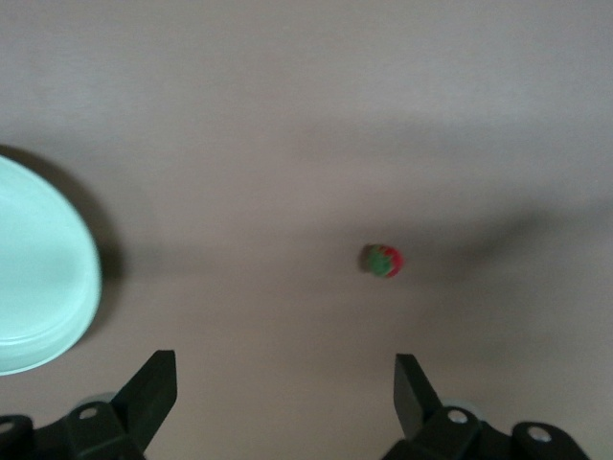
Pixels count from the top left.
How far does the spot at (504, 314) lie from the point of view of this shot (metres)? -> ~0.41m
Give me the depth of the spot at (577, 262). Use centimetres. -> ~40cm
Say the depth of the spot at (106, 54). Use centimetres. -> ~28cm
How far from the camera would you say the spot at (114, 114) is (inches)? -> ~12in
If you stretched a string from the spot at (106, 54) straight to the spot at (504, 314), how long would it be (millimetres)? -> ~452mm
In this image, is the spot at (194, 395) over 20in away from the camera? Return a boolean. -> False
